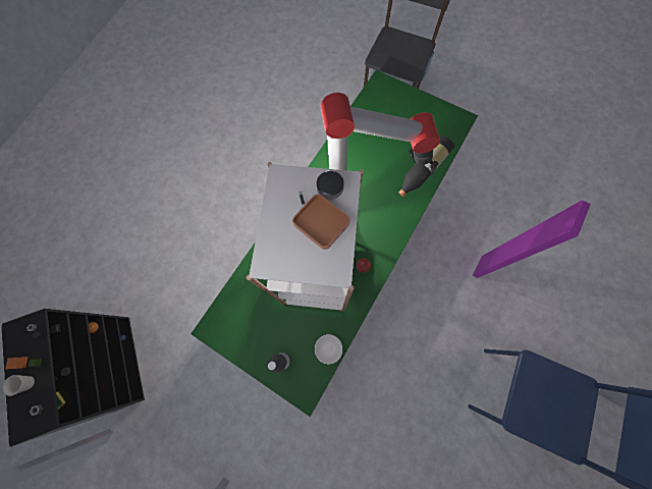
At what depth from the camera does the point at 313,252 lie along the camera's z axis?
912 millimetres

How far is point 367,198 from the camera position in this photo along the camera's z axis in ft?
5.771

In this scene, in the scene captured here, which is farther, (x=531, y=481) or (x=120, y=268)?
(x=120, y=268)

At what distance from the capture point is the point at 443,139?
1.370 metres

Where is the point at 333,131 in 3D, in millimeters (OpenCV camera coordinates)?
(24, -359, 984)

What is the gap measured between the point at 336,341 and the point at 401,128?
3.312ft

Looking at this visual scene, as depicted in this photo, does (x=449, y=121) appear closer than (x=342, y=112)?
No

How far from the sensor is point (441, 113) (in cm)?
191.5

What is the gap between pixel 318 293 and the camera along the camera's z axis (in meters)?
1.116

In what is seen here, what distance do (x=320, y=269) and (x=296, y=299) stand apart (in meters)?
0.498

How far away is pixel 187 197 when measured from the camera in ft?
8.312

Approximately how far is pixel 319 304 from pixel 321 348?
218 mm

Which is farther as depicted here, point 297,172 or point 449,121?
point 449,121

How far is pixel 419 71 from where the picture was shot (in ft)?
7.484

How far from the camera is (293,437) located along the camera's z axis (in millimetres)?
2011

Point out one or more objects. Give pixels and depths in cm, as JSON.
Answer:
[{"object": "bowl", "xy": [328, 348], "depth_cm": 152.3}, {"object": "bottle", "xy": [425, 171], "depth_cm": 138.1}, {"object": "can", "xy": [330, 184], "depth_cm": 93.6}, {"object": "tray", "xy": [321, 221], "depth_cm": 93.6}]

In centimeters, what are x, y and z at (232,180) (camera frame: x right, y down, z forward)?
(-77.5, -53.0, 256.8)

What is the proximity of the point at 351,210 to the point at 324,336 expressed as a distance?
79.4cm
